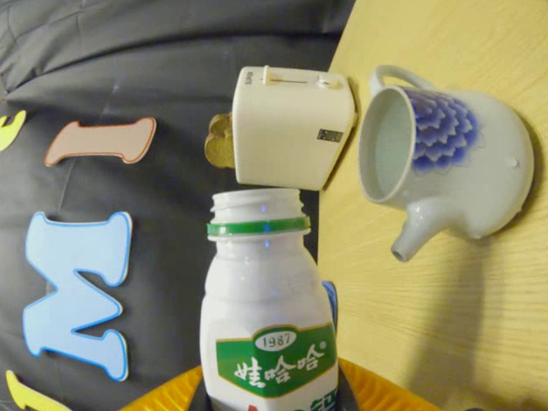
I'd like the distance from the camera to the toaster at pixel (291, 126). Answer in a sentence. The depth at the toaster at pixel (291, 126) is 0.385 meters.
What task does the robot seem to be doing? Pouring from a bottle into a teapot
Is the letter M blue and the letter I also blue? No, the M is blue but the I is a brownish pink.
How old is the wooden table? I can't tell the table's age from the photo.
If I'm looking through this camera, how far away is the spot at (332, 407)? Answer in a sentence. The spot at (332, 407) has a depth from the camera of 0.090 meters.
